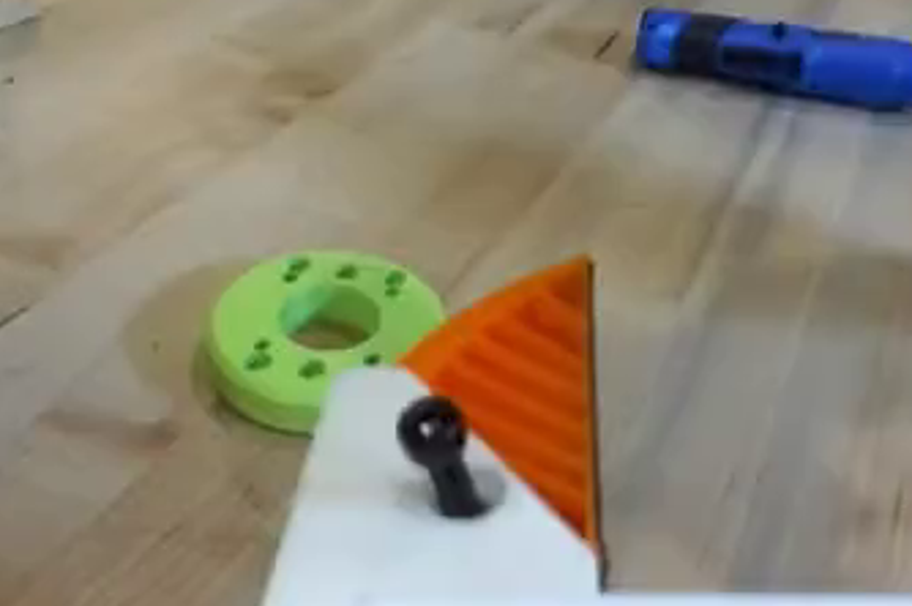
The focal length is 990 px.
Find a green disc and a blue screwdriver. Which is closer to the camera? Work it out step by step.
Green disc: pixel (320, 315), depth ≈ 40.8 cm
Blue screwdriver: pixel (880, 72), depth ≈ 64.0 cm
Comparison: 40.8 < 64.0
Answer: green disc
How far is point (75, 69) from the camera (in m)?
0.538
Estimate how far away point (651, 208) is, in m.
0.523
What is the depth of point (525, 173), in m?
0.530
